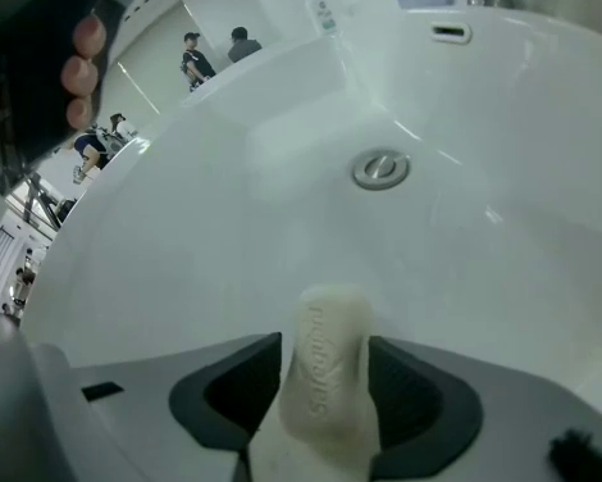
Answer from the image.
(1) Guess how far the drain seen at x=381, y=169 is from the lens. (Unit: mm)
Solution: 198 millimetres.
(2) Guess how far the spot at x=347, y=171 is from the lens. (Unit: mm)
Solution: 218 millimetres.
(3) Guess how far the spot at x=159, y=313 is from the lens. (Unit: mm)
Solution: 171 millimetres.
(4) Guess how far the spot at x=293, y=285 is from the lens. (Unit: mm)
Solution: 169 millimetres.
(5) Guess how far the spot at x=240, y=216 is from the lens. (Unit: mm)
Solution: 253 millimetres.
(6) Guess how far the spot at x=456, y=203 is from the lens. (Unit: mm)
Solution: 139 millimetres.
